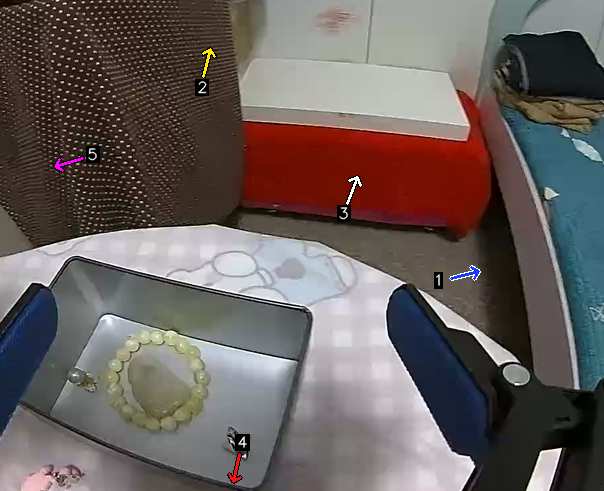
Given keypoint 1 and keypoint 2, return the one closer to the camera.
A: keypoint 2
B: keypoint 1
A
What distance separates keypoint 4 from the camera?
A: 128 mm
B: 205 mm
B
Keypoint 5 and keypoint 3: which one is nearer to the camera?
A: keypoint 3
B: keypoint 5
B
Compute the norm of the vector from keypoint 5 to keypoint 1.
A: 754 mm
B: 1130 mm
B
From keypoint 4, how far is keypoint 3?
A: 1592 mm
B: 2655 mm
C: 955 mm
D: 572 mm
C
